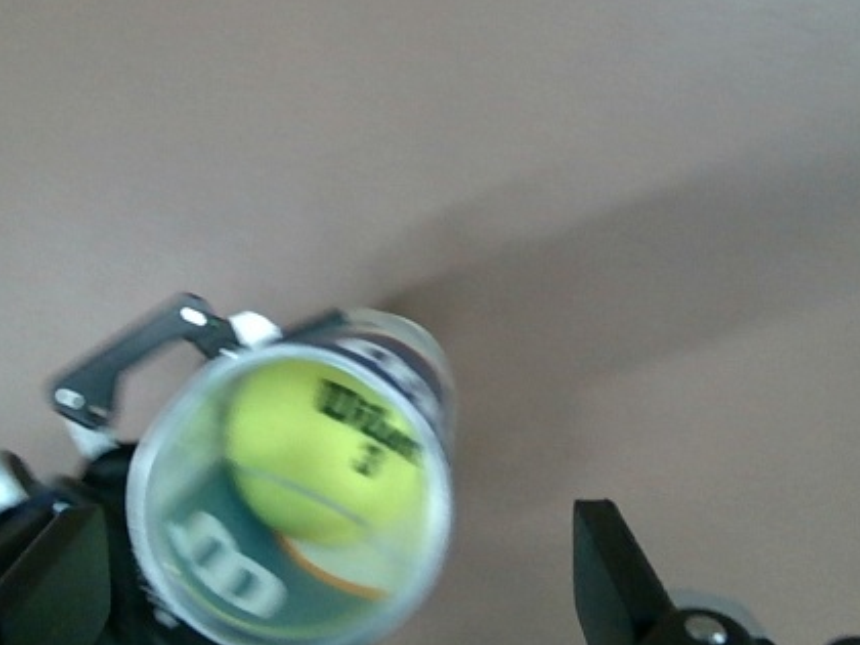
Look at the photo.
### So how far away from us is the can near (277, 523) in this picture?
Approx. 21.9 cm

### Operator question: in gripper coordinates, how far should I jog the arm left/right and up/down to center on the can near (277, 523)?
2.1 cm left, 2.8 cm down

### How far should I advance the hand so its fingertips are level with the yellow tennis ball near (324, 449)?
Approx. 5.0 cm

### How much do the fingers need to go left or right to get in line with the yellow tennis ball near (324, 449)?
0.8 cm left

